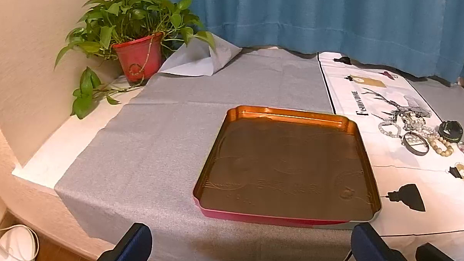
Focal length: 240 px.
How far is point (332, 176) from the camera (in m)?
0.346
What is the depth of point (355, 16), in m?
0.630
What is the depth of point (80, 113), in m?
0.511
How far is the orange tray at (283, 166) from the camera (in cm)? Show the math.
Real span ≈ 26.2 cm
Edge pixels: (206, 159), (374, 176)
Apparent span = √((374 − 206)² + (176 − 159)²) = 169 px
Depth = focal length × real span / apparent span = 240 × 26.2 / 169 = 37.2 cm
